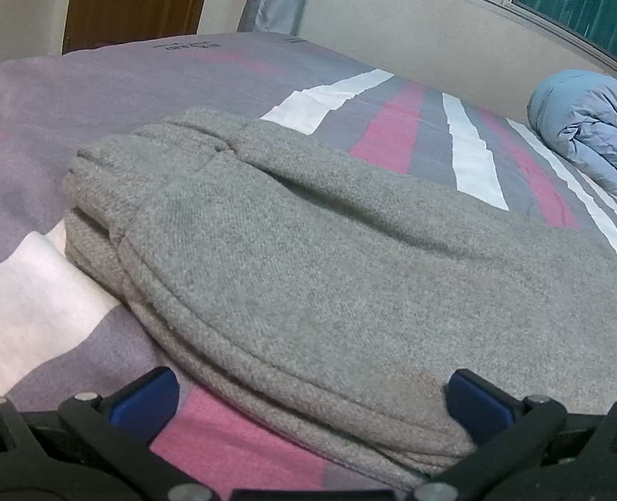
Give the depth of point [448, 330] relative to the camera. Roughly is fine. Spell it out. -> one hundred sixty-one millimetres
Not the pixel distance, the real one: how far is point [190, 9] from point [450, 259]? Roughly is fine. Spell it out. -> one thousand eight hundred sixty-four millimetres
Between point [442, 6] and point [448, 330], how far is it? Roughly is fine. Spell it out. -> one thousand six hundred ninety-nine millimetres
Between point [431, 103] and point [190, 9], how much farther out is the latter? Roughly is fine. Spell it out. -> eight hundred nine millimetres
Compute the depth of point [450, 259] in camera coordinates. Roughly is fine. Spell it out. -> two hundred seven millimetres
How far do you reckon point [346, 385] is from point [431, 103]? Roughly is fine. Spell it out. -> seven hundred seventy-eight millimetres
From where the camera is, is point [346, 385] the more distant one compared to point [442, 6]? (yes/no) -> no
